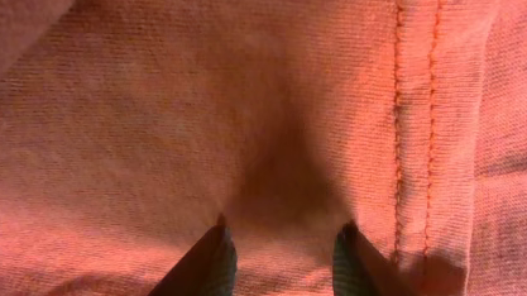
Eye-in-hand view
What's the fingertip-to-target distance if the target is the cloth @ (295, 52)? 4.6 cm
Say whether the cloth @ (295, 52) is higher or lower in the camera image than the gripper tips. higher
